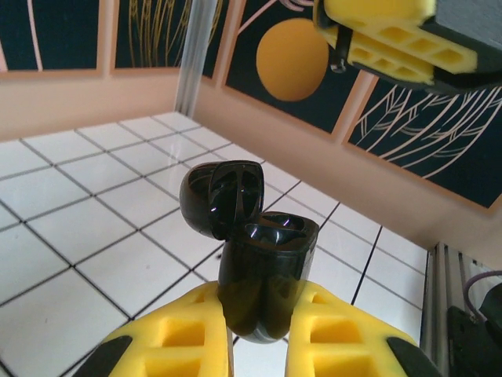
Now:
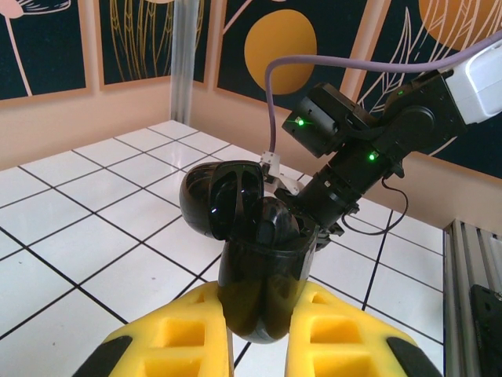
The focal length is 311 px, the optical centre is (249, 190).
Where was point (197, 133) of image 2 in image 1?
[199, 128]
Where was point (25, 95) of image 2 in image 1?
[35, 69]
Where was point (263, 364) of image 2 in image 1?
[248, 360]
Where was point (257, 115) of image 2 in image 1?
[262, 117]
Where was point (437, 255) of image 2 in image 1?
[419, 274]
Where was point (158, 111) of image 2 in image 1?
[164, 102]
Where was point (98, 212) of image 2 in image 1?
[97, 195]
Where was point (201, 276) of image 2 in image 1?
[195, 270]
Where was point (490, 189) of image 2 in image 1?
[476, 217]
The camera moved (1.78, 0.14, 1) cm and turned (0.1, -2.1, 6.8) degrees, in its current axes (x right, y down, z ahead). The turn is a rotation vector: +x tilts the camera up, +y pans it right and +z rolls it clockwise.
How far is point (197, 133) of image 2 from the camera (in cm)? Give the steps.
In image 1: (199, 128)
Lens distortion: small
Without the rotation = (199, 128) rotated by (-0.1, 2.1, -6.8) degrees = (204, 135)
Shift in x = 204 − 197 = 7 px, too small to triangulate
Estimated depth ≈ 80.0 cm
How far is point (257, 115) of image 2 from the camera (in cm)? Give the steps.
In image 1: (262, 117)
Lens distortion: small
Without the rotation = (262, 117) rotated by (-0.1, 2.1, -6.8) degrees = (265, 116)
Shift in x = 265 − 257 = 8 px, too small to triangulate
Estimated depth ≈ 78.3 cm
